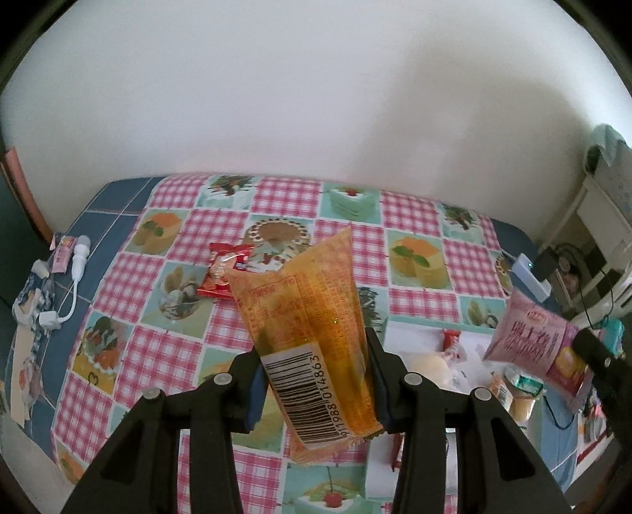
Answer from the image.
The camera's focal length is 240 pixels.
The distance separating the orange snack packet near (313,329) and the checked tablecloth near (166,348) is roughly 0.284 m.
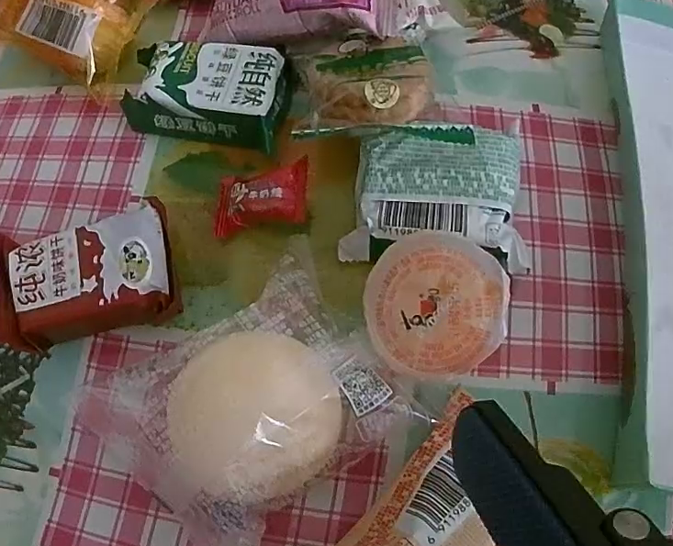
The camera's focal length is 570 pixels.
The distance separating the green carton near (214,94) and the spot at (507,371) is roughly 0.164 m.
